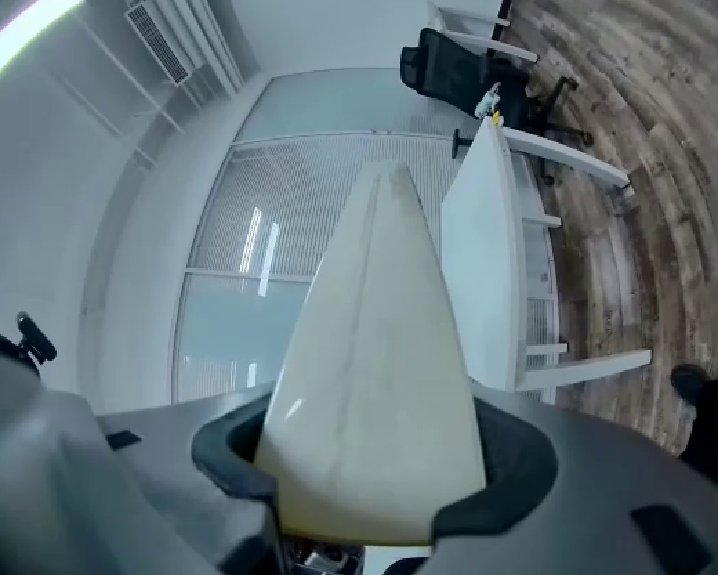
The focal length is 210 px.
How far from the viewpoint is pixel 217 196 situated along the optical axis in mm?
1300

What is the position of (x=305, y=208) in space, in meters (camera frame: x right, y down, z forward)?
(-0.326, -0.477, 1.192)

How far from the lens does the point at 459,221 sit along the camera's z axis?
0.756m

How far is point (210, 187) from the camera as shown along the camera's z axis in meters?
1.279

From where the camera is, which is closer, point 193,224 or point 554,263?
point 554,263

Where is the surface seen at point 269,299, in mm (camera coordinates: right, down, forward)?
(-491, 67, 1110)

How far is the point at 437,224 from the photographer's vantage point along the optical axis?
42.41 inches

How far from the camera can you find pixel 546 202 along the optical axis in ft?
3.144

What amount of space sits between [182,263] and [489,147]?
5.784ft

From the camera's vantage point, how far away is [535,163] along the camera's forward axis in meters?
0.980

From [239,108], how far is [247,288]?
5.756 ft

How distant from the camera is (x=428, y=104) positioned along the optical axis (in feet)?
4.053

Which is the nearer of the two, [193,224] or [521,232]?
[521,232]

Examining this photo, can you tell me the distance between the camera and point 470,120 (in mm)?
1166

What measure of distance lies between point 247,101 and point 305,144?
3.319ft

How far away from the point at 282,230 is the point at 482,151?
42.63 inches

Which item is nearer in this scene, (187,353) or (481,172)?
(481,172)

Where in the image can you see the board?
(373, 373)
